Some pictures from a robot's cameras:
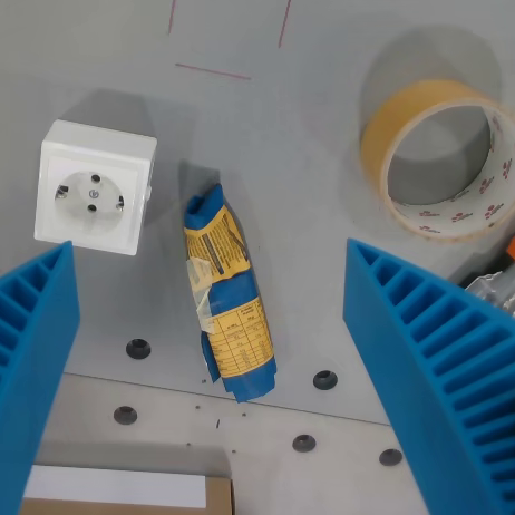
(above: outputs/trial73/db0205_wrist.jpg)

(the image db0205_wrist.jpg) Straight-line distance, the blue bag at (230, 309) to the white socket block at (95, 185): 4.7 inches.
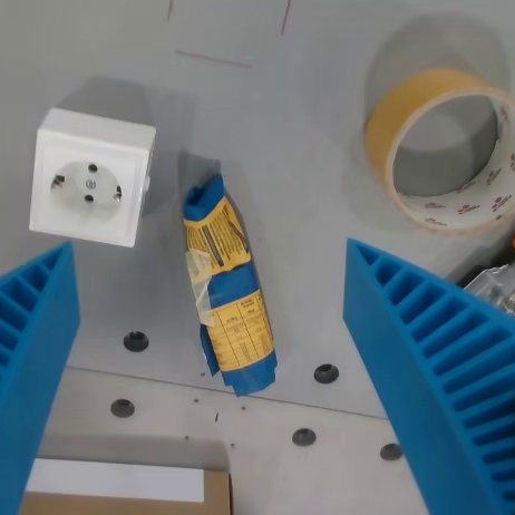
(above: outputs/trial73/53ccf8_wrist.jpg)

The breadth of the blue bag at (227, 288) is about 1.6 inches.
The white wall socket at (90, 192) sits 15.5 inches from the camera.
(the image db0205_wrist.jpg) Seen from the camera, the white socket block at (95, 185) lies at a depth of 15.7 inches.
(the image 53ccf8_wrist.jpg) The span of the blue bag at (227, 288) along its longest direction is 5.9 inches.
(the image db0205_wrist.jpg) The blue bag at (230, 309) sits 17.4 inches from the camera.
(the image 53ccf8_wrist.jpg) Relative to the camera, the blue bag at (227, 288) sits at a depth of 16.9 inches.
